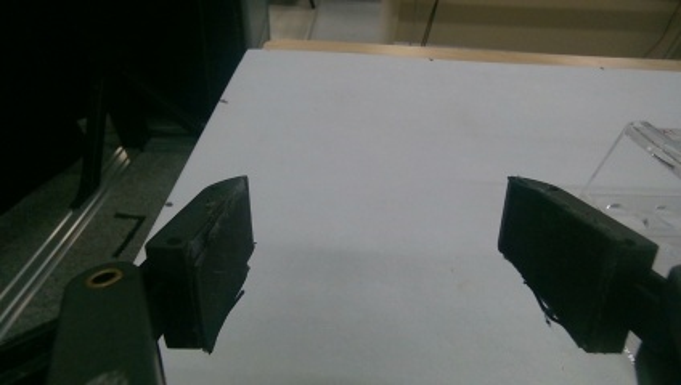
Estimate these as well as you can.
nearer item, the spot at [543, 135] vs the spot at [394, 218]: The spot at [394, 218].
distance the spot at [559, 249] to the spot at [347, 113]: 9 inches.
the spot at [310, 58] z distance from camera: 14 inches.
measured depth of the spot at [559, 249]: 3 inches.
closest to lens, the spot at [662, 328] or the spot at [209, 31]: The spot at [662, 328].
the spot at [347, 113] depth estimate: 11 inches.
